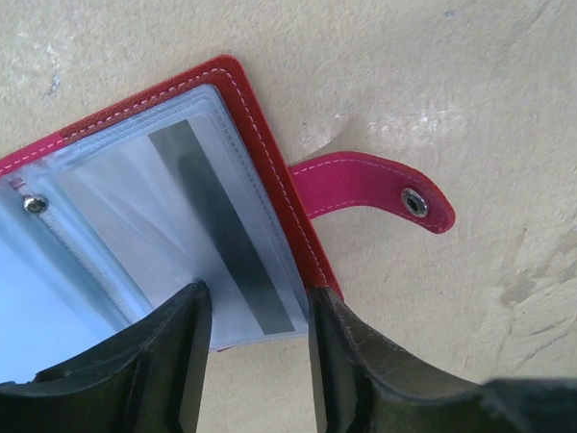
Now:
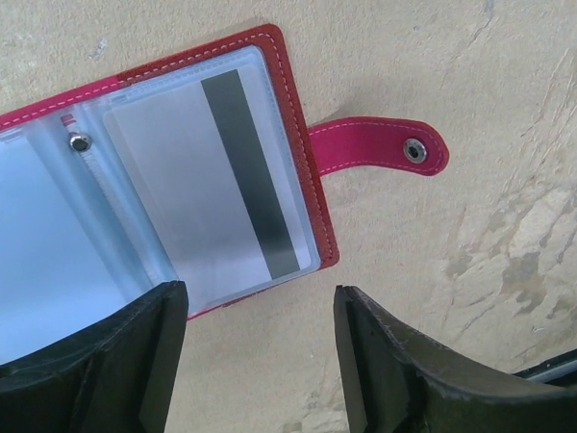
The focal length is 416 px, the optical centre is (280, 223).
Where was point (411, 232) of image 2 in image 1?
[452, 258]
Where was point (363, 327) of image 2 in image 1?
on the gripper
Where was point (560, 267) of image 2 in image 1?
out of view
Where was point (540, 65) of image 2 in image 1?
out of view
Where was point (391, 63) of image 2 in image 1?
[416, 62]
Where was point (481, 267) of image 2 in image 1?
[548, 293]
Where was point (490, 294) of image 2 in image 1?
[562, 322]
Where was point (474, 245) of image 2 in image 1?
[539, 270]
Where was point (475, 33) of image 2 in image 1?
[538, 9]
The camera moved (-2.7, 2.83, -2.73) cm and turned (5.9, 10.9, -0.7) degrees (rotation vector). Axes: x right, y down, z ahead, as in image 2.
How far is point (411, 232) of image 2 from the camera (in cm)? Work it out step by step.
Same point in image 1: (452, 258)
Lens distortion: small
With the camera's turn undone = (452, 258) rotated by (-5.9, -10.9, 0.7) degrees = (366, 300)
Parallax in y = 300 - 232 = 68 px
Pixels from centre = 300 - 223 = 77 px
Depth = (focal length * move down - pixels from centre * move ahead) / parallax = (416 * 2.83 - 77 * (-2.73)) / 68 = (1177.28 - (-210.21)) / 68 = 1387.49 / 68 = 20.4 cm
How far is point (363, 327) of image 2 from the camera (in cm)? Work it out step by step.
Same point in image 1: it moves with the camera, so can't triangulate
Estimated depth: about 10.0 cm
